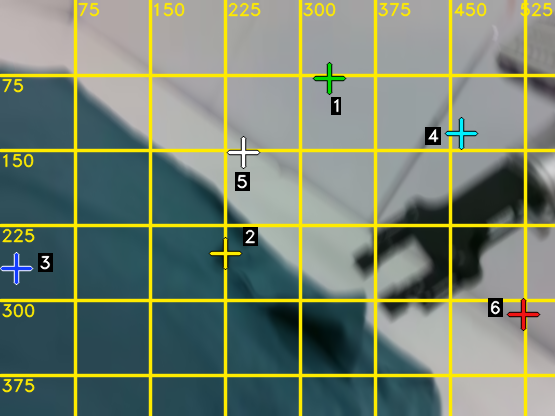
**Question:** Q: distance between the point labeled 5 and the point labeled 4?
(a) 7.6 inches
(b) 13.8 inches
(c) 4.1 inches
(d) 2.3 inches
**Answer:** b

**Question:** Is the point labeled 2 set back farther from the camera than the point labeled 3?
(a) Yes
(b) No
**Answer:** a

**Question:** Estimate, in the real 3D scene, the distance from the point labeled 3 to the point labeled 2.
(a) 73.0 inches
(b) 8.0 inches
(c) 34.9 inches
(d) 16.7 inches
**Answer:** b

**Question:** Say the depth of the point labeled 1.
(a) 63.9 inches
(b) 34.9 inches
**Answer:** b

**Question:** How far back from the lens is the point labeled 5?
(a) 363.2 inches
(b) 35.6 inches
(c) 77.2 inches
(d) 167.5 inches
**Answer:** b

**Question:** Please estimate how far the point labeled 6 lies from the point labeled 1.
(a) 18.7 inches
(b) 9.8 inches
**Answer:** a

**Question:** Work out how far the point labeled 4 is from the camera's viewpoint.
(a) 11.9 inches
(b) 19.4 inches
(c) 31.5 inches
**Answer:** c

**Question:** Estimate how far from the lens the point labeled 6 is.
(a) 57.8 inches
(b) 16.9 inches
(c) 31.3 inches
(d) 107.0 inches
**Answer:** c

